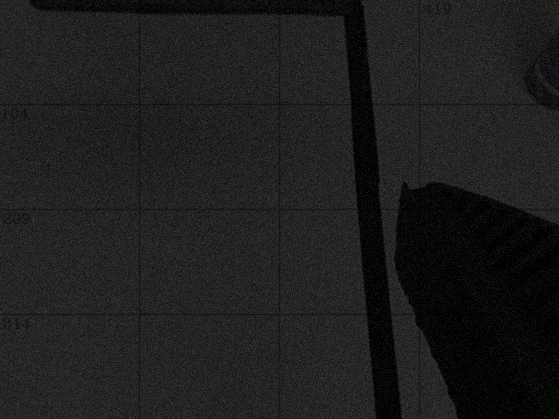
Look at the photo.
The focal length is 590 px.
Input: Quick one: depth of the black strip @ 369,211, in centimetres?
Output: The z-distance from the camera to the black strip @ 369,211 is 46.9 centimetres.
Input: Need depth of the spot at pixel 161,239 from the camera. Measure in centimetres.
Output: The spot at pixel 161,239 sits 44.8 centimetres from the camera.
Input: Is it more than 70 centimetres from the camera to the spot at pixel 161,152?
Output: no
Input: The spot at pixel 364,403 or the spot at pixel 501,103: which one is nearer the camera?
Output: Of the spot at pixel 364,403 and the spot at pixel 501,103, the one in front from the camera's view is the spot at pixel 364,403.
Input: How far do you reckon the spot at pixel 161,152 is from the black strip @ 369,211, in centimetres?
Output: The black strip @ 369,211 lies at a distance from the spot at pixel 161,152 of about 17.4 centimetres.
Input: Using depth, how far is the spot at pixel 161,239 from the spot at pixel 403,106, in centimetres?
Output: Between the spot at pixel 161,239 and the spot at pixel 403,106, the distance is 23.4 centimetres.
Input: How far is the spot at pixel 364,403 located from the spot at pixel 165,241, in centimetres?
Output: From the spot at pixel 364,403 to the spot at pixel 165,241 it is 18.4 centimetres.
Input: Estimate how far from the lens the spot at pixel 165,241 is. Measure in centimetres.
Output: The spot at pixel 165,241 has a depth from the camera of 44.8 centimetres.
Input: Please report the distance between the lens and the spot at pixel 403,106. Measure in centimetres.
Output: Looking through the camera, the spot at pixel 403,106 is about 50.5 centimetres away.
